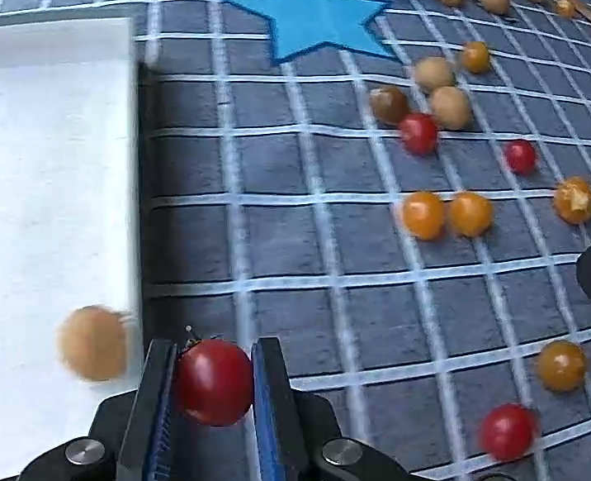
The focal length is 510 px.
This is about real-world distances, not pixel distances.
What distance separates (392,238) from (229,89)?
119 millimetres

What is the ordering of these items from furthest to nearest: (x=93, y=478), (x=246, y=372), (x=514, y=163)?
(x=514, y=163) > (x=246, y=372) > (x=93, y=478)

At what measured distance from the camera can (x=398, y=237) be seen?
9.14 inches

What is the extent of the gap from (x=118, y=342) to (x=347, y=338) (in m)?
0.089

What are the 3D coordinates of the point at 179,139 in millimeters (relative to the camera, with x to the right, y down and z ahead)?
(-56, -49, 240)

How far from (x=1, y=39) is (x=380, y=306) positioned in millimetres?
243

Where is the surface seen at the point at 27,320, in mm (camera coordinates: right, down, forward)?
(-101, 31, 173)

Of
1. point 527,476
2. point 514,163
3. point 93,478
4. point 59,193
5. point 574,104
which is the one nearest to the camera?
point 93,478

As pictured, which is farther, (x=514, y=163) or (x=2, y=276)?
(x=514, y=163)

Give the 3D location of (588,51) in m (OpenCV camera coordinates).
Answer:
(0.276, -0.166, 0.389)

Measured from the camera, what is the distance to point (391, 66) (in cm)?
30.3

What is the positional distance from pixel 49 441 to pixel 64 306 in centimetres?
5.4

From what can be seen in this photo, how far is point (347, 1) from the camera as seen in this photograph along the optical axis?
1.124 feet

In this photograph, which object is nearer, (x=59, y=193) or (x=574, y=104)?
(x=59, y=193)

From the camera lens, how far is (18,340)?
168mm

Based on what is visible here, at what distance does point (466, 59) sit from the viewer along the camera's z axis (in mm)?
314

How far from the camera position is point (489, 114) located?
0.298 m

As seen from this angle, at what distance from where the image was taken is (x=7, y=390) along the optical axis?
0.156 meters

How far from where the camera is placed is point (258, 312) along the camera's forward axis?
7.80 inches

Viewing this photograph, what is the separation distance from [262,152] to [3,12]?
0.709 feet

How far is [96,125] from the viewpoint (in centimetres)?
23.4

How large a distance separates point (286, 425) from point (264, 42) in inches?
10.29

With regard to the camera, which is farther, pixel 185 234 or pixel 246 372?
pixel 185 234
